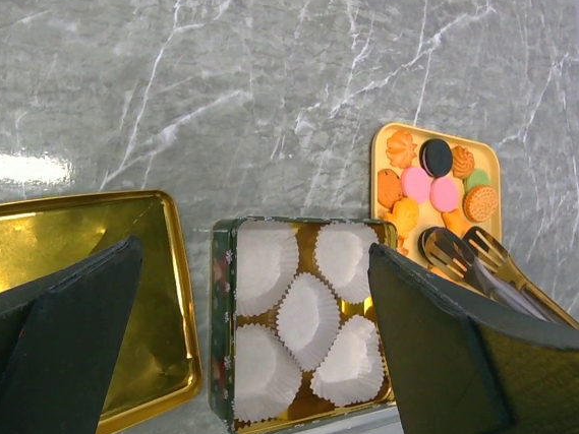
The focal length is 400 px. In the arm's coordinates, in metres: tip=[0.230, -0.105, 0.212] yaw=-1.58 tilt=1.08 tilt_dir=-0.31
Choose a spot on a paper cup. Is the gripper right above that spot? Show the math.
Paper cup: pixel (307, 319)
Going straight down, the gripper lands at: (144, 250)
Error right in the picture ≈ 0.147 m
Error up in the picture ≈ -0.063 m
Picture right, in the arm's axes = (cos(yaw), sin(yaw)) = (cos(-1.58), sin(-1.58)) = (-0.009, -1.000)
Picture up, in the arm's axes = (-sin(yaw), cos(yaw)) = (1.000, -0.009)
Move = error right × picture right + error up × picture up = 0.147 × (-0.009, -1.000) + (-0.063) × (1.000, -0.009) = (-0.064, -0.146) m
Goal = tip + move = (0.230, -0.105) + (-0.064, -0.146) = (0.166, -0.251) m
Length of the move = √((-0.064)² + (-0.146)²) = 0.159 m
Lined up (within 0.02 m)? 0.159 ≥ 0.02, so no
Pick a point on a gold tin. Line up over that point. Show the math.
Gold tin: pixel (2, 246)
Going straight down, the gripper lands at: (144, 250)
Error right in the picture ≈ -0.099 m
Error up in the picture ≈ 0.002 m
Picture right, in the arm's axes = (cos(yaw), sin(yaw)) = (cos(-1.58), sin(-1.58)) = (-0.009, -1.000)
Picture up, in the arm's axes = (-sin(yaw), cos(yaw)) = (1.000, -0.009)
Move = error right × picture right + error up × picture up = -0.099 × (-0.009, -1.000) + 0.002 × (1.000, -0.009) = (0.003, 0.099) m
Goal = tip + move = (0.230, -0.105) + (0.003, 0.099) = (0.233, -0.006) m
Length of the move = √(0.003² + 0.099²) = 0.099 m
Lined up to begin with (within 0.02 m)? 0.099 ≥ 0.02, so no
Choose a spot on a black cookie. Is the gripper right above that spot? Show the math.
Black cookie: pixel (437, 159)
Going straight down, the gripper lands at: (144, 250)
Error right in the picture ≈ 0.332 m
Error up in the picture ≈ 0.112 m
Picture right, in the arm's axes = (cos(yaw), sin(yaw)) = (cos(-1.58), sin(-1.58)) = (-0.009, -1.000)
Picture up, in the arm's axes = (-sin(yaw), cos(yaw)) = (1.000, -0.009)
Move = error right × picture right + error up × picture up = 0.332 × (-0.009, -1.000) + 0.112 × (1.000, -0.009) = (0.109, -0.333) m
Goal = tip + move = (0.230, -0.105) + (0.109, -0.333) = (0.339, -0.438) m
Length of the move = √(0.109² + (-0.333)²) = 0.350 m
Lined up (within 0.02 m)? 0.350 ≥ 0.02, so no
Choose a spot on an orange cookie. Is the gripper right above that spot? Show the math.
Orange cookie: pixel (481, 200)
Going straight down, the gripper lands at: (144, 250)
Error right in the picture ≈ 0.406 m
Error up in the picture ≈ 0.066 m
Picture right, in the arm's axes = (cos(yaw), sin(yaw)) = (cos(-1.58), sin(-1.58)) = (-0.009, -1.000)
Picture up, in the arm's axes = (-sin(yaw), cos(yaw)) = (1.000, -0.009)
Move = error right × picture right + error up × picture up = 0.406 × (-0.009, -1.000) + 0.066 × (1.000, -0.009) = (0.062, -0.407) m
Goal = tip + move = (0.230, -0.105) + (0.062, -0.407) = (0.292, -0.512) m
Length of the move = √(0.062² + (-0.407)²) = 0.412 m
Lined up (within 0.02 m)? 0.412 ≥ 0.02, so no
